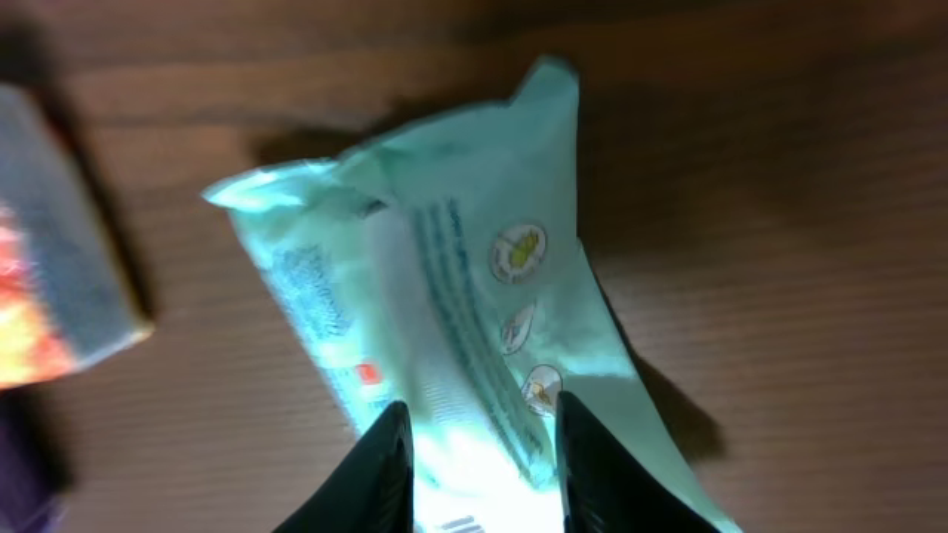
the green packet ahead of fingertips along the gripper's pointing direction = 27 mm
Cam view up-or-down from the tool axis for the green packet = Up
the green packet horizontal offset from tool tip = Left by 13 mm
